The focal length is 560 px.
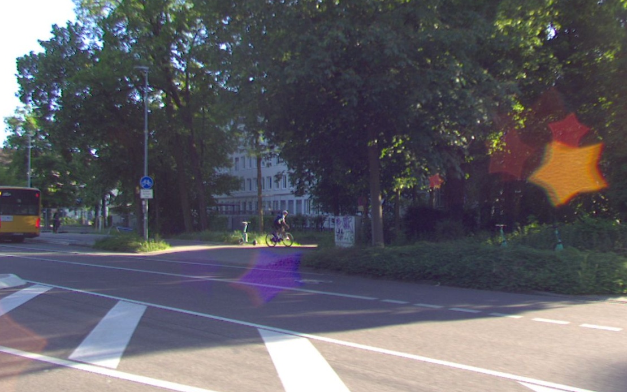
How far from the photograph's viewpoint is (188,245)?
3150cm

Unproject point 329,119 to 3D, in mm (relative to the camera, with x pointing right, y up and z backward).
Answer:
(443, 1965, -15010)

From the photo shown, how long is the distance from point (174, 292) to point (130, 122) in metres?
25.1

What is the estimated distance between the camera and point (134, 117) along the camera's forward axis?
1362 inches

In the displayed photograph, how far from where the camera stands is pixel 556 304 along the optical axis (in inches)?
387

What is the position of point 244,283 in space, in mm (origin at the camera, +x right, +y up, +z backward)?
(-1578, -1969, -13165)

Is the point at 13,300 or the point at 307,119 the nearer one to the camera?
the point at 13,300

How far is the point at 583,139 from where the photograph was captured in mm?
23949

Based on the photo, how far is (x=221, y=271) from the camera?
54.7 ft

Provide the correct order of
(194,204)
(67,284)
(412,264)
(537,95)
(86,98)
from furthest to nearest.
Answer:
1. (194,204)
2. (86,98)
3. (537,95)
4. (412,264)
5. (67,284)

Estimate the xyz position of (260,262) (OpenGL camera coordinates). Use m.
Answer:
(-1.88, -2.30, -20.29)

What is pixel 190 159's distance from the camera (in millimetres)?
42875

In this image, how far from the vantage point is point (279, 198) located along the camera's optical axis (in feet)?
242

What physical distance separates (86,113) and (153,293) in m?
23.7

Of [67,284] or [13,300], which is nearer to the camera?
[13,300]

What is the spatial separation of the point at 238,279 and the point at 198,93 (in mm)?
25581

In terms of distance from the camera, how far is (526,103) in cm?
2027

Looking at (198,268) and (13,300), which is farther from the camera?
(198,268)

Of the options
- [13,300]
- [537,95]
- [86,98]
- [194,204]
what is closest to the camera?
[13,300]

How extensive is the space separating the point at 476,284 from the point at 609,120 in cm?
1252

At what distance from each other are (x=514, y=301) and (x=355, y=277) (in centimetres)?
521

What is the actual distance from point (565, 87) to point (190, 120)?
21.9 m

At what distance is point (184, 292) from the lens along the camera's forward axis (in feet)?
36.8
